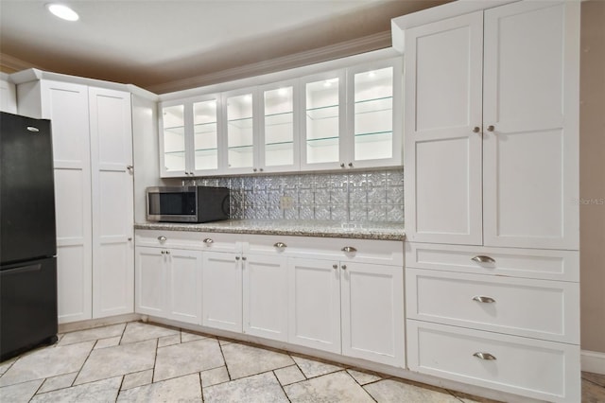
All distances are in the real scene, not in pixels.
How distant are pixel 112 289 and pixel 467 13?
3.39 metres

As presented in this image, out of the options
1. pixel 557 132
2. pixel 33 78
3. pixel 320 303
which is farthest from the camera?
pixel 33 78

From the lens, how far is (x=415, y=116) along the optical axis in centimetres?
167

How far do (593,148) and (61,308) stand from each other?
4146 mm

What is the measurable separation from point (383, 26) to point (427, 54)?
2.37ft

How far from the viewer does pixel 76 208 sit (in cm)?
239

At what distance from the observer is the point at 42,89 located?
2.28m

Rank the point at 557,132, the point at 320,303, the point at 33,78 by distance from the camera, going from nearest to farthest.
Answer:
the point at 557,132
the point at 320,303
the point at 33,78

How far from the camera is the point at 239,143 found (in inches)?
102

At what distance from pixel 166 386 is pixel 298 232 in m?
1.23

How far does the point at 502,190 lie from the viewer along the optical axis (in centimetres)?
150

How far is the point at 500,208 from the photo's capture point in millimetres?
1503

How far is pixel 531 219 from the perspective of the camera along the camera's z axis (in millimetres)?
1447

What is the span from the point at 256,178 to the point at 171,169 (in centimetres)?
89

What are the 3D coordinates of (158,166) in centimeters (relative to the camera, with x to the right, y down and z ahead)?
(-151, -36, 290)

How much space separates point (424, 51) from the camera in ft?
5.40

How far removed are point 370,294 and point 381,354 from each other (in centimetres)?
37

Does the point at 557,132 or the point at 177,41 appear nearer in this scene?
the point at 557,132

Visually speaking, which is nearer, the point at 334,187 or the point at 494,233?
the point at 494,233

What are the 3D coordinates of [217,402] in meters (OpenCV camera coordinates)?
(-0.47, 1.13, 1.55)

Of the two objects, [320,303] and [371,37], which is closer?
[320,303]

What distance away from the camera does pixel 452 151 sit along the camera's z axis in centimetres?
159

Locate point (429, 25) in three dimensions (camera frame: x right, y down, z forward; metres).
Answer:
(0.75, -1.03, 1.62)
